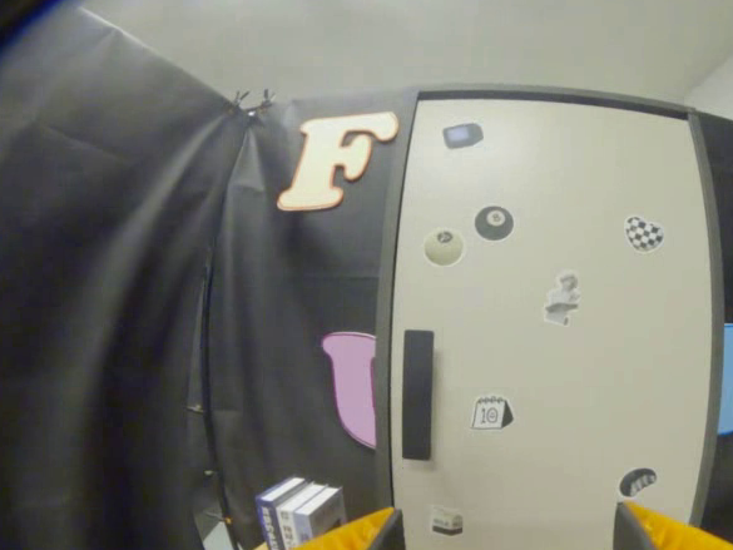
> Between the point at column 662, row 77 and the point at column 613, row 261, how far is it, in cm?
About 205.4 centimetres, straight-line.
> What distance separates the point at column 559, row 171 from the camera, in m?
That's 0.331 metres.
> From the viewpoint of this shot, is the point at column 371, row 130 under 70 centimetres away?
No
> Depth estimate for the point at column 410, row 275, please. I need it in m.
Approximately 0.352 metres.
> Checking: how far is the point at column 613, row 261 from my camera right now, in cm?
29.8 centimetres from the camera.
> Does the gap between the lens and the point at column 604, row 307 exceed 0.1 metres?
Yes
